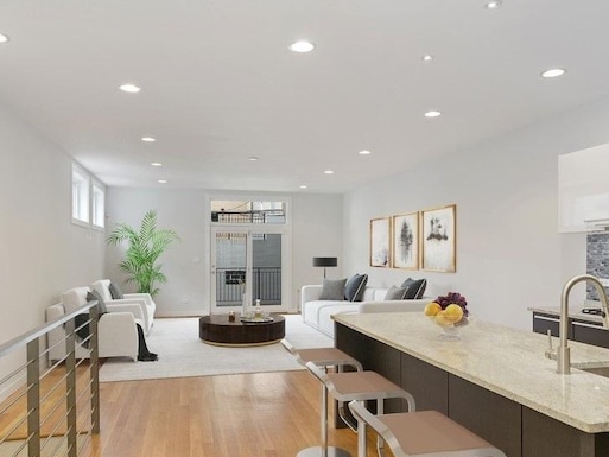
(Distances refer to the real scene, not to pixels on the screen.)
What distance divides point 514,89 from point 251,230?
7.21 metres

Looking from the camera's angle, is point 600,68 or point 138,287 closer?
point 600,68

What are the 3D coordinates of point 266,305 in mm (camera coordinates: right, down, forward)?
(-816, 1662, 10709)

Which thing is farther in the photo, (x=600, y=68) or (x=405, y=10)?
(x=600, y=68)

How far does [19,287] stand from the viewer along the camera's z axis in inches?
189

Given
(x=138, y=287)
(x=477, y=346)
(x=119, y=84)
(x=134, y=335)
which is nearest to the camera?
(x=477, y=346)

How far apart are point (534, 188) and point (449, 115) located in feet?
3.74

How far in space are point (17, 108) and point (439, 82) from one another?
3.78 metres

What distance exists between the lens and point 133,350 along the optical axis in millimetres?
5919

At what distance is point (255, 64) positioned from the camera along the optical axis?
11.5 ft

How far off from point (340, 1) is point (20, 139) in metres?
3.76

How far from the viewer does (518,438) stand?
2037mm

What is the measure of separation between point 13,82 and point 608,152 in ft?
14.8

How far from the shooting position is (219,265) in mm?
10371

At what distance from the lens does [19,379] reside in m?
4.95

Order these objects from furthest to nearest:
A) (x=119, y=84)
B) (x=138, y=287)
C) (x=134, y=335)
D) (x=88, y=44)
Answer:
1. (x=138, y=287)
2. (x=134, y=335)
3. (x=119, y=84)
4. (x=88, y=44)

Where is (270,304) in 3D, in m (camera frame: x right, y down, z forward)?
(-0.74, 1.64, 10.72)

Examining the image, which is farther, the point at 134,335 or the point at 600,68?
the point at 134,335

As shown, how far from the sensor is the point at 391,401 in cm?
338

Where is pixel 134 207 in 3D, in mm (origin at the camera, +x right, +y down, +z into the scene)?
(-3361, -422, 9910)

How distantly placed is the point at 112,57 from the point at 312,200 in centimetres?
769

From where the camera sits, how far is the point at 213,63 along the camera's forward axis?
3.47 meters

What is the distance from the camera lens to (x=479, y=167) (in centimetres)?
590
